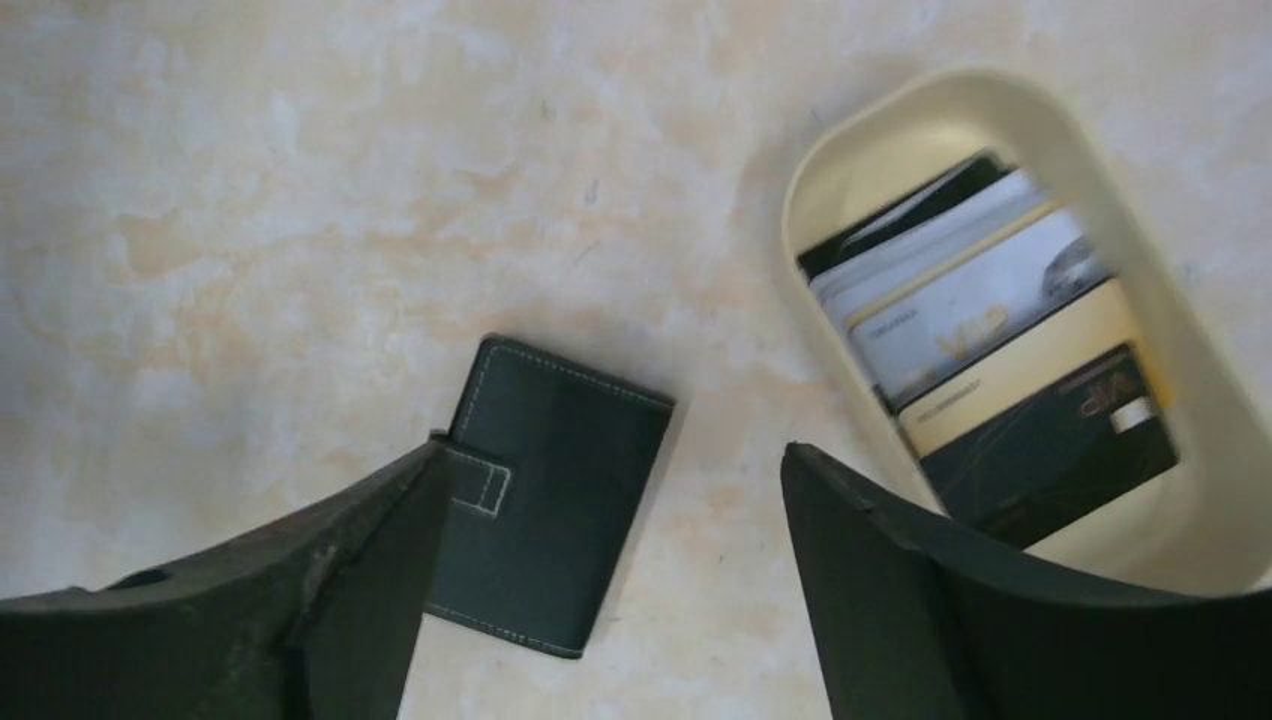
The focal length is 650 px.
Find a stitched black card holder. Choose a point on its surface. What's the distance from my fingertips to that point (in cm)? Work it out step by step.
Where the fingertips would meet: at (619, 454), depth ~ 14.9 cm
Stitched black card holder: at (558, 428), depth ~ 24.0 cm
Forward = object depth - fingertip depth = 24.0 - 14.9 = 9.1 cm
Right of the fingertips ~ -2.5 cm
Down from the fingertips ~ 0.3 cm
Distance = sqrt(forward**2 + right**2 + down**2) = sqrt(9.1**2 + (-2.5)**2 + 0.3**2) = 9.4 cm
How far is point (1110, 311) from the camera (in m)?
0.22
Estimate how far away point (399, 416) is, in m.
0.26
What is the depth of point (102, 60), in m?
0.28
